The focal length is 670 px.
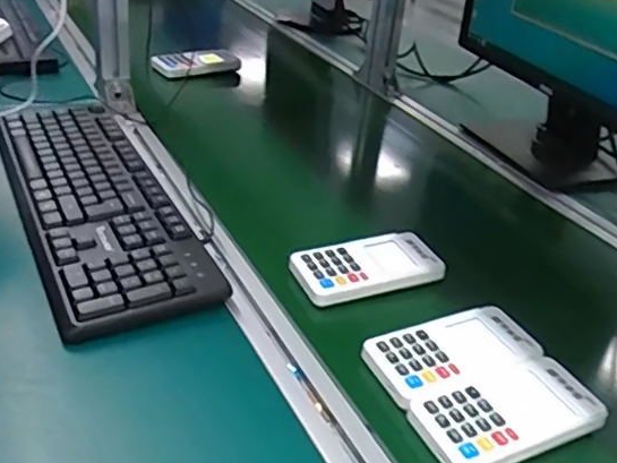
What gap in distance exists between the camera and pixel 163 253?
0.595 m

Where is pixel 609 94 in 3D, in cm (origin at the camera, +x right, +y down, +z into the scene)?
(37.1, -16.9, 81.0)

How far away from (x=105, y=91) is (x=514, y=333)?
2.115 ft

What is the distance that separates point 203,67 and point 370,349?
2.345 ft

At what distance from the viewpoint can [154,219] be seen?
64.5 centimetres

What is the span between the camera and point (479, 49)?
3.454ft

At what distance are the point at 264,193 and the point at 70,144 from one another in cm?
57.5

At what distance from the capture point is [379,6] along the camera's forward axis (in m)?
1.098

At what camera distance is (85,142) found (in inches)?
31.22

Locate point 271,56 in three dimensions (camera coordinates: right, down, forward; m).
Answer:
(-0.094, -0.442, 1.694)

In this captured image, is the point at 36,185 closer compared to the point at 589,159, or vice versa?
the point at 36,185

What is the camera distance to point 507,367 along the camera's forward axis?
521 millimetres

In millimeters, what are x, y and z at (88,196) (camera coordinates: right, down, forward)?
(-218, -35, 677)

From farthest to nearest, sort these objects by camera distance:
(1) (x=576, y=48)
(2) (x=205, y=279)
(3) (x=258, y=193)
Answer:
(3) (x=258, y=193), (1) (x=576, y=48), (2) (x=205, y=279)

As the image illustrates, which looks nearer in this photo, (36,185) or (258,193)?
(36,185)

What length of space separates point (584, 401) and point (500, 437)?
82 millimetres

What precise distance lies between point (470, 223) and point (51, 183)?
2.785ft

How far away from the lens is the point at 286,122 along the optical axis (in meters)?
1.737

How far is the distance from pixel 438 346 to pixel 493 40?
25.13 inches

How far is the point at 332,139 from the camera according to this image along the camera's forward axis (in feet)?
5.020

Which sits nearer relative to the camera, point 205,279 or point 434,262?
point 205,279

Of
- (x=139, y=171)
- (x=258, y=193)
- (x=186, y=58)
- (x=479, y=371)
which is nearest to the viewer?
(x=479, y=371)

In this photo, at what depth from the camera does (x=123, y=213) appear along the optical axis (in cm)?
65.4
